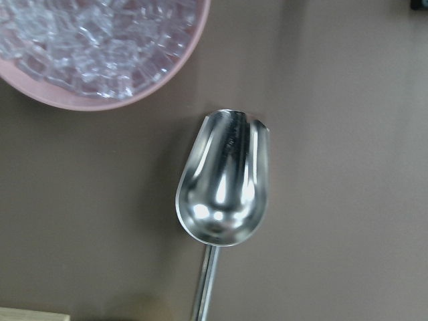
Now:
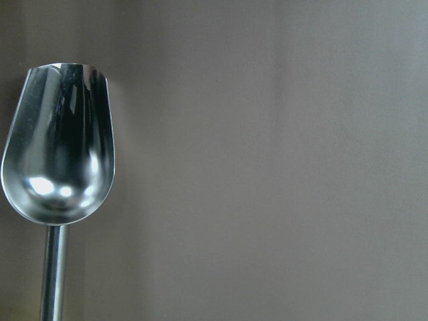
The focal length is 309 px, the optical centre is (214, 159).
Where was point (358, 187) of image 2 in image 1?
out of view
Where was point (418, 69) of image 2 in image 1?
out of view
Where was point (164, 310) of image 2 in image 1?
out of view
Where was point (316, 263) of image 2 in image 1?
out of view
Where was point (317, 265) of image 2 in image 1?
out of view
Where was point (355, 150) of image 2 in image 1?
out of view
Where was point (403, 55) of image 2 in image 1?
out of view
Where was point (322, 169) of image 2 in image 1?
out of view
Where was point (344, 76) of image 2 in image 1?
out of view
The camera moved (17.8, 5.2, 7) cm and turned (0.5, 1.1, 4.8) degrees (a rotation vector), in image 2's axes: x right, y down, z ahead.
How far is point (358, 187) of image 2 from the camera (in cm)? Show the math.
Same point in image 1: out of view, so can't triangulate
Estimated depth ~ 32.7 cm
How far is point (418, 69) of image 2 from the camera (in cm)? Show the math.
Same point in image 1: out of view, so can't triangulate
Estimated depth ~ 31.3 cm
